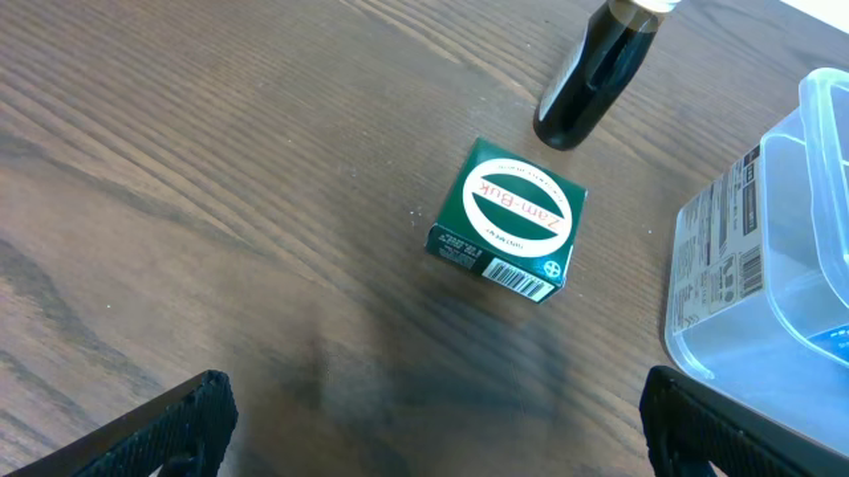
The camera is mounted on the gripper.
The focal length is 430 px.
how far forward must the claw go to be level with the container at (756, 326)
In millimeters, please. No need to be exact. 60 mm
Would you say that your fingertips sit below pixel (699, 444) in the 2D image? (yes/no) no
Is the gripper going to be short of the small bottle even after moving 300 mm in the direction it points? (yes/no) no
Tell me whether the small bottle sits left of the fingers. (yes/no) no
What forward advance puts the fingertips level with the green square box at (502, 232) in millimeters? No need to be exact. 109 mm
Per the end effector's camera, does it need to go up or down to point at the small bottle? up
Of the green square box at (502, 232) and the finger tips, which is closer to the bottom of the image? the finger tips
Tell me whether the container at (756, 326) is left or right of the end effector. right
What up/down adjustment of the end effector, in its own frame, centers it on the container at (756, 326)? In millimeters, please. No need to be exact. down 28 mm
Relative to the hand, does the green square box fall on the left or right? right
